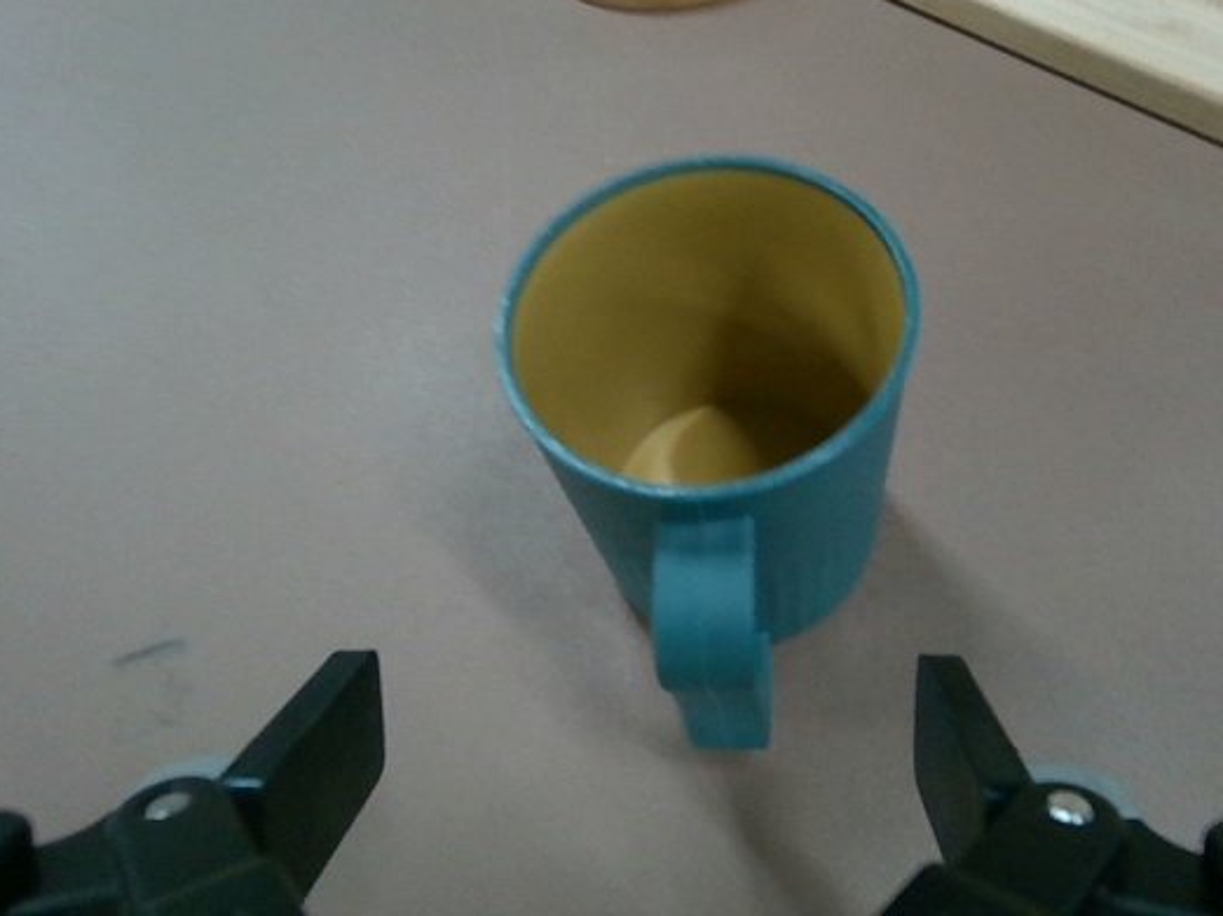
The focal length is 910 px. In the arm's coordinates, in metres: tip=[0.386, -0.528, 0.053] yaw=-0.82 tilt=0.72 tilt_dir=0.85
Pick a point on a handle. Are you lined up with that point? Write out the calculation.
Handle: pixel (708, 624)
Spot straight below the gripper: (689, 782)
Gap right in the picture ≈ 0.012 m
Gap up in the picture ≈ 0.009 m
Picture right, in the arm's axes = (cos(yaw), sin(yaw)) = (cos(-0.82), sin(-0.82)) = (0.682, -0.731)
Picture up, in the arm's axes = (-sin(yaw), cos(yaw)) = (0.731, 0.682)
Move = gap right * picture right + gap up * picture up = 0.012 * (0.682, -0.731) + 0.009 * (0.731, 0.682) = (0.015, -0.003) m
Goal = tip + move = (0.386, -0.528) + (0.015, -0.003) = (0.401, -0.531) m
Length of the move = sqrt(0.015^2 + (-0.003)^2) = 0.015 m
Lined up (within 0.02 m)? 0.015 < 0.02, so yes
